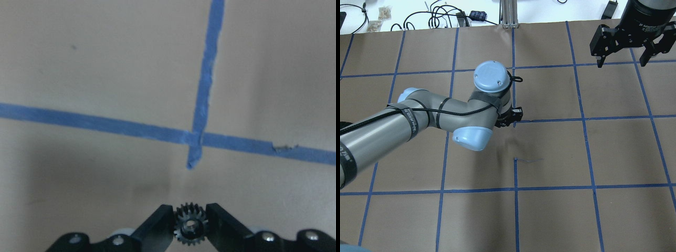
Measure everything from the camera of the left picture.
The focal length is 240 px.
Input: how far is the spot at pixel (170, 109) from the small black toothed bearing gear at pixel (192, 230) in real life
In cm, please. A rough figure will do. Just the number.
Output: 8
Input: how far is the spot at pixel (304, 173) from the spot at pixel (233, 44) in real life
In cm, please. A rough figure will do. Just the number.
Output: 11
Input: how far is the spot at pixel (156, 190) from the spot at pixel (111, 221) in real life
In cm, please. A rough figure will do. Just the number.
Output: 4
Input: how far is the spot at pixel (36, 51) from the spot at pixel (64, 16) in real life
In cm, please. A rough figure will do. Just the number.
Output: 3
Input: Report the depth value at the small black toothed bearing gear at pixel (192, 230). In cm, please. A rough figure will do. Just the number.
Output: 14
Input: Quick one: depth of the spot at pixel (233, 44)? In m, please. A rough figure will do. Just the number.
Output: 0.17
